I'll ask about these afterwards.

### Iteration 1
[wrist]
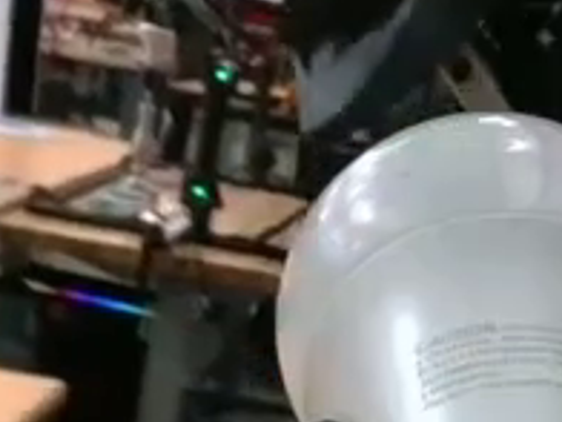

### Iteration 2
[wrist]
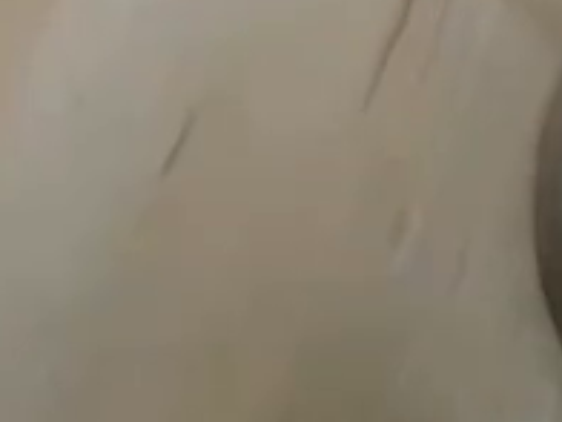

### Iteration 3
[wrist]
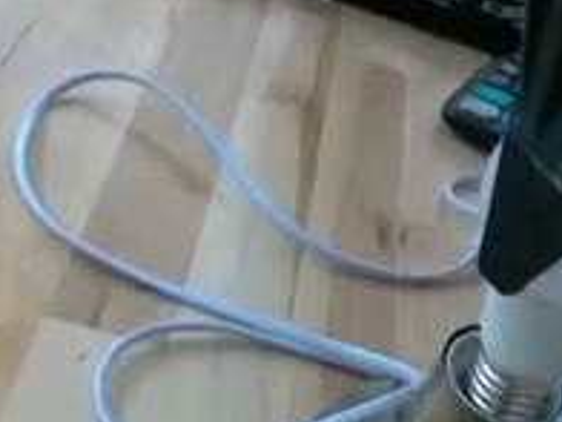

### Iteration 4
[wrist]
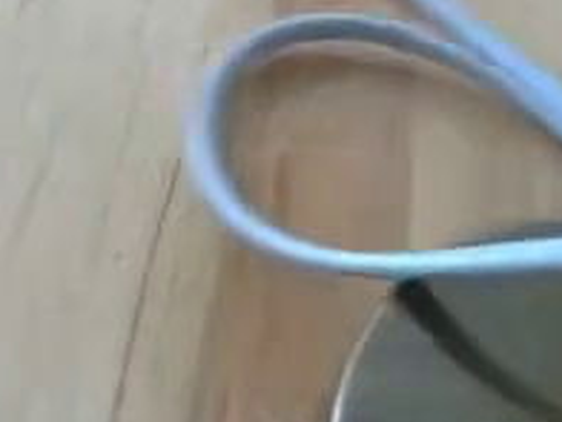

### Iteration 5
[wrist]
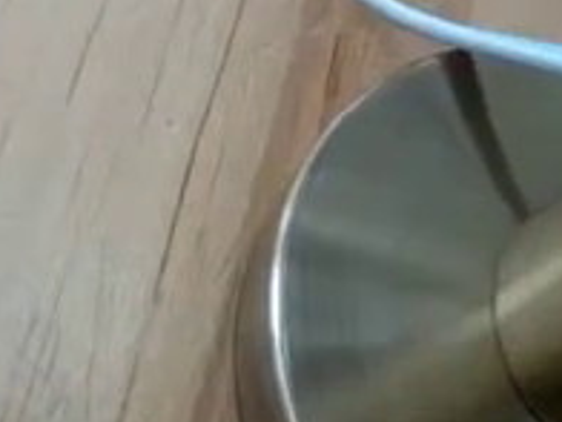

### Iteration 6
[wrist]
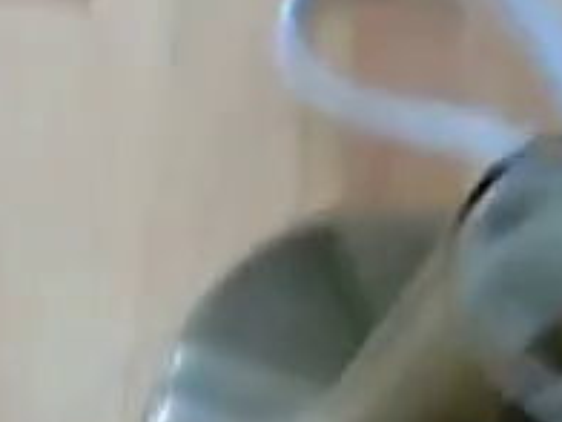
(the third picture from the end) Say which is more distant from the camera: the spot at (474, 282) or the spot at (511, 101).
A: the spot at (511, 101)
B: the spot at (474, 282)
A
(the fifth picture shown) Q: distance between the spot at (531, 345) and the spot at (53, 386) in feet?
0.2 feet.
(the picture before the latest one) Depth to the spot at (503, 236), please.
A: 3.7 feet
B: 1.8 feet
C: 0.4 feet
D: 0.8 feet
C
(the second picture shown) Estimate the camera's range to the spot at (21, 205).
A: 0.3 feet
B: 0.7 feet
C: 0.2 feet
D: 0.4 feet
D
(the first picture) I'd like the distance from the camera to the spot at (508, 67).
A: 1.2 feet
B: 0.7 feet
B
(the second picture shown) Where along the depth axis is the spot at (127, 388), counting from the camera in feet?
0.4 feet.
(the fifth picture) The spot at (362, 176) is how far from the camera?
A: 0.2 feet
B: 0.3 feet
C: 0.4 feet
C
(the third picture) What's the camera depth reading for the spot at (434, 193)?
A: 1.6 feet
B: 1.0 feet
A
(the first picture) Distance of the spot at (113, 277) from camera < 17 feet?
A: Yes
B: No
A
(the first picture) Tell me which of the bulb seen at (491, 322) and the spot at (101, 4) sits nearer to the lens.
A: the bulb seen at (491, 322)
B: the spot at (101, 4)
A
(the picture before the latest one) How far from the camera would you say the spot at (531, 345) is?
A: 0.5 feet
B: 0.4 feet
B
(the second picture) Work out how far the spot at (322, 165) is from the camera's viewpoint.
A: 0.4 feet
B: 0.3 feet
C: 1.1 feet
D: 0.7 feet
A
